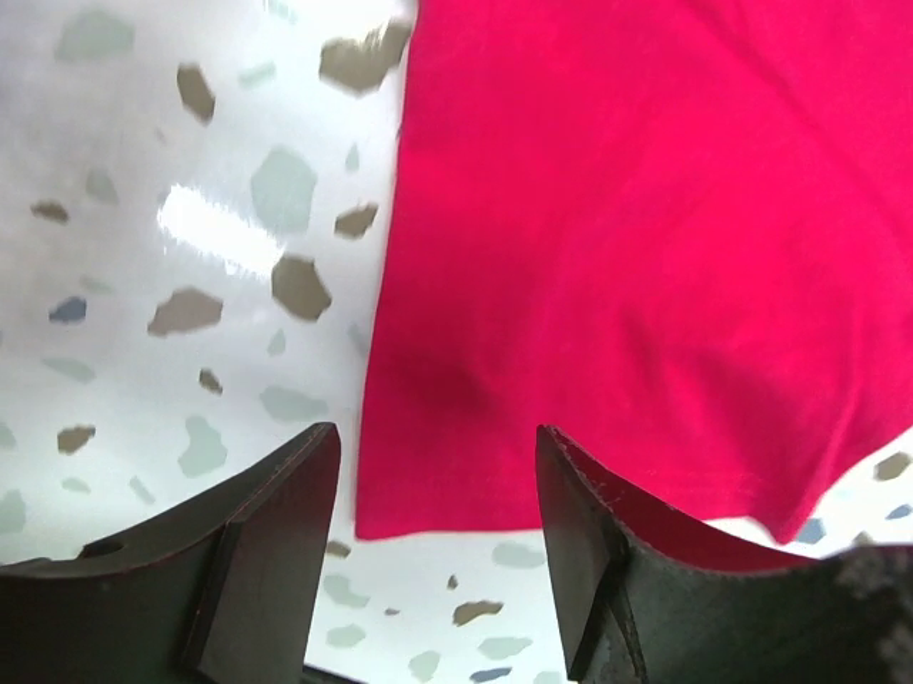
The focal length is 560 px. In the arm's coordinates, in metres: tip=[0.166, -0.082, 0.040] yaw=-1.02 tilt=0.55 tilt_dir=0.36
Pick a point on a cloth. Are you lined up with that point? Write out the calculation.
Cloth: pixel (648, 252)
Where the gripper would land: (426, 390)
Gap right in the image ≈ 0.071 m
Gap up in the image ≈ 0.045 m
Image right, in the arm's axes = (cos(yaw), sin(yaw)) = (cos(-1.02), sin(-1.02)) = (0.523, -0.852)
Image up, in the arm's axes = (-sin(yaw), cos(yaw)) = (0.852, 0.523)
Move = gap right × image right + gap up × image up = 0.071 × (0.523, -0.852) + 0.045 × (0.852, 0.523) = (0.075, -0.037) m
Target = tip + move = (0.166, -0.082) + (0.075, -0.037) = (0.241, -0.119) m
Length of the move = √(0.075² + (-0.037)²) = 0.084 m
Lined up (within 0.02 m)? 0.084 ≥ 0.02, so no
